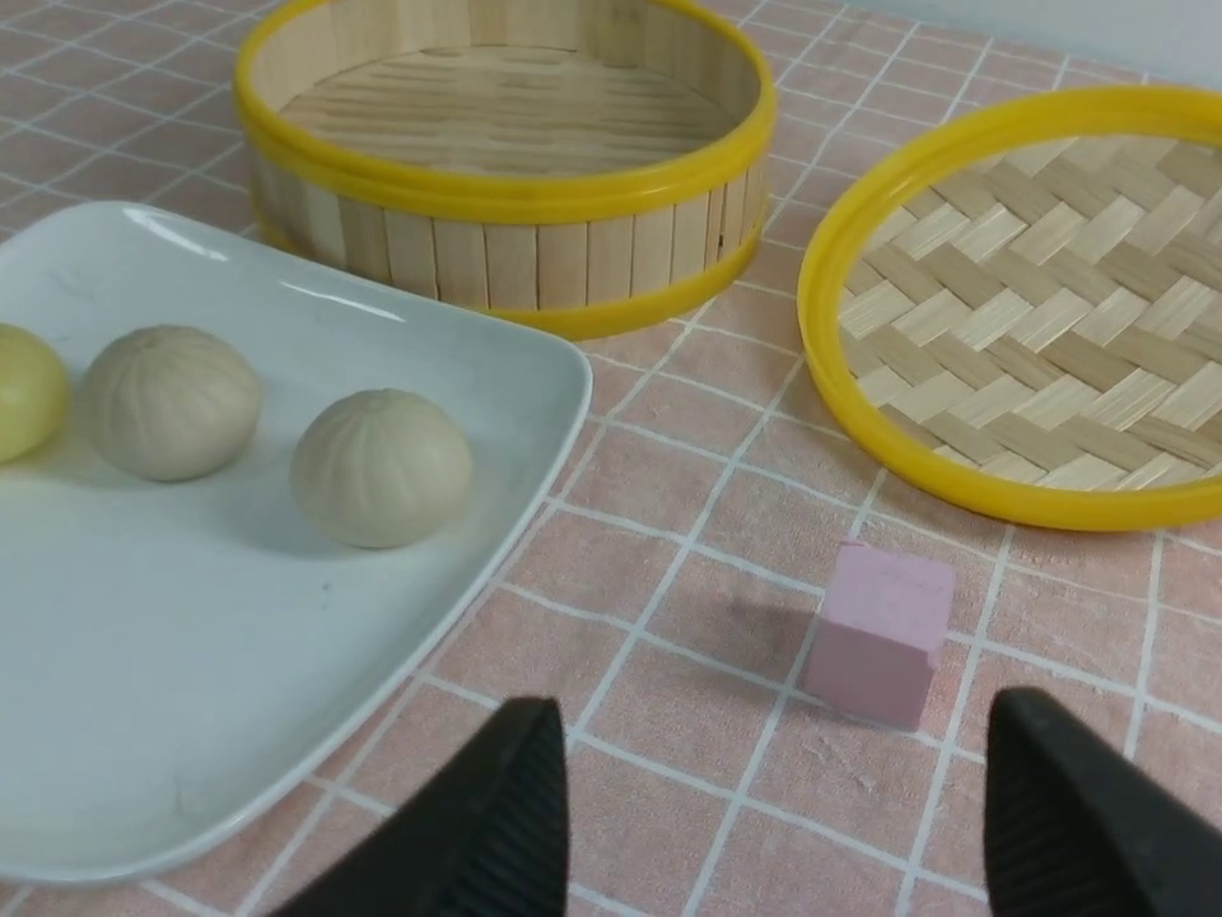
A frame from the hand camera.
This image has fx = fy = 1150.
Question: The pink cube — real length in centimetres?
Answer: 4.8

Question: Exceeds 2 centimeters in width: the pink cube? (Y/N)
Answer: Y

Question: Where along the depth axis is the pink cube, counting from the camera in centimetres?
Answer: 31.8

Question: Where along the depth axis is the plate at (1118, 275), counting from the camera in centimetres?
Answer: 46.8

